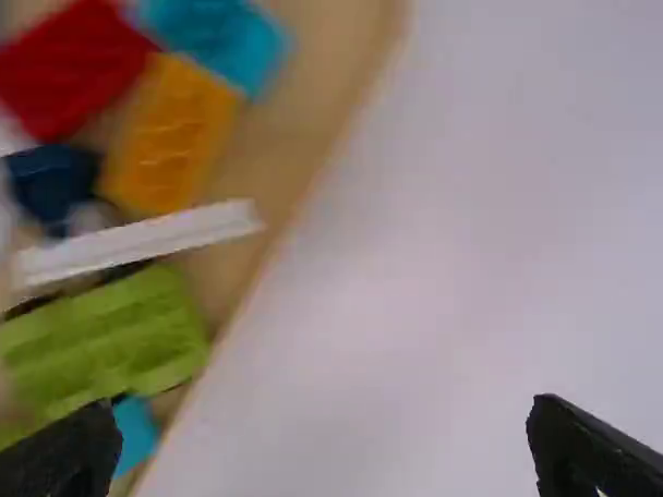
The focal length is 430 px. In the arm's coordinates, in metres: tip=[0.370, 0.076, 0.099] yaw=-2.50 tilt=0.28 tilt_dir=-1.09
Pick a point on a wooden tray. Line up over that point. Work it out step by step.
Wooden tray: at (282, 208)
Going straight down, the gripper lands at: (313, 287)
Error right in the image ≈ -0.014 m
Error up in the image ≈ 0.042 m
Image right, in the arm's axes = (cos(yaw), sin(yaw)) = (cos(-2.50), sin(-2.50)) = (-0.801, -0.598)
Image up, in the arm's axes = (-sin(yaw), cos(yaw)) = (0.598, -0.801)
Move = error right × image right + error up × image up = -0.014 × (-0.801, -0.598) + 0.042 × (0.598, -0.801) = (0.036, -0.025) m
New position = tip + move = (0.370, 0.076) + (0.036, -0.025) = (0.406, 0.051) m
Distance to move = √(0.036² + (-0.025)²) = 0.044 m
Lined up already (within 0.02 m)? 0.044 ≥ 0.02, so no
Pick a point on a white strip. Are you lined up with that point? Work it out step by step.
White strip: at (141, 241)
Going straight down, the gripper lands at: (313, 287)
Error right in the image ≈ -0.071 m
Error up in the image ≈ 0.030 m
Image right, in the arm's axes = (cos(yaw), sin(yaw)) = (cos(-2.50), sin(-2.50)) = (-0.801, -0.598)
Image up, in the arm's axes = (-sin(yaw), cos(yaw)) = (0.598, -0.801)
Move = error right × image right + error up × image up = -0.071 × (-0.801, -0.598) + 0.030 × (0.598, -0.801) = (0.075, 0.018) m
New position = tip + move = (0.370, 0.076) + (0.075, 0.018) = (0.445, 0.094) m
Distance to move = √(0.075² + 0.018²) = 0.077 m
Lined up (within 0.02 m)? 0.077 ≥ 0.02, so no
